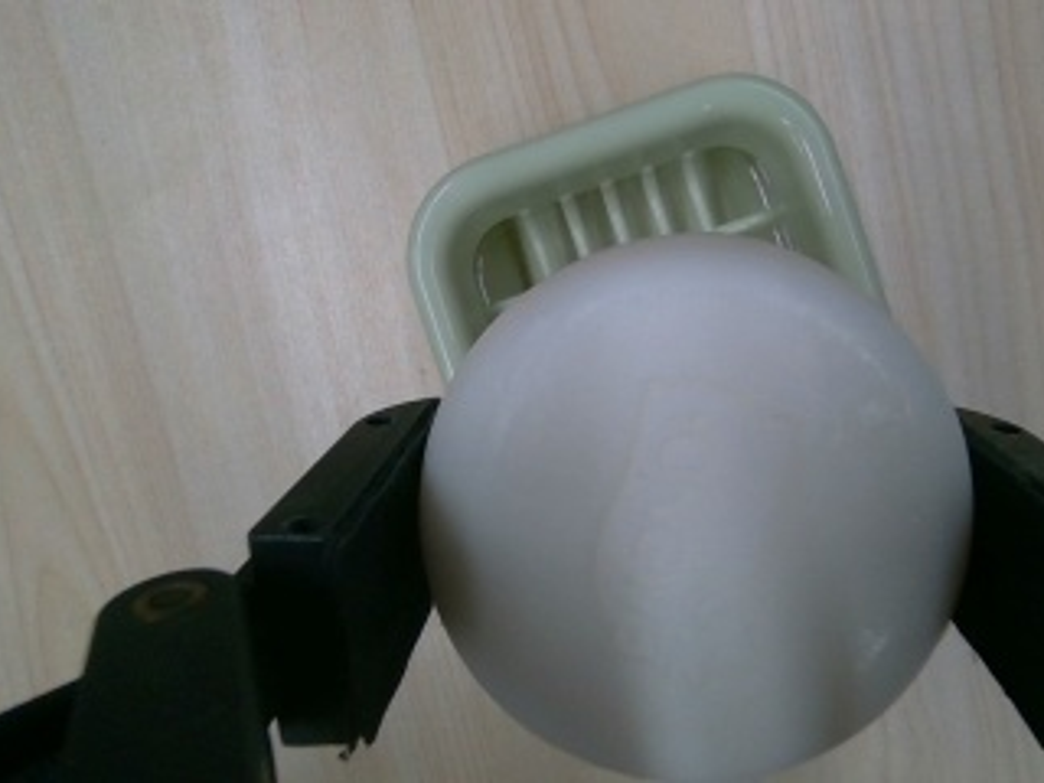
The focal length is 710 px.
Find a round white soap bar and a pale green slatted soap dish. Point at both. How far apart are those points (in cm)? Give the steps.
Round white soap bar: at (699, 471), depth ≈ 6.9 cm
Pale green slatted soap dish: at (663, 161), depth ≈ 14.0 cm
Offset across the image ≈ 5.3 cm
Depth offset = 14.0 - 6.9 = 7.1 cm
Total distance = √(offset across the image² + depth offset²) = √(5.3² + 7.1²) = 8.9 cm
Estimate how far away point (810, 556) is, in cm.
7.0
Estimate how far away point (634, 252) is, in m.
0.07
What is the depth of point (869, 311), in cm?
7.4
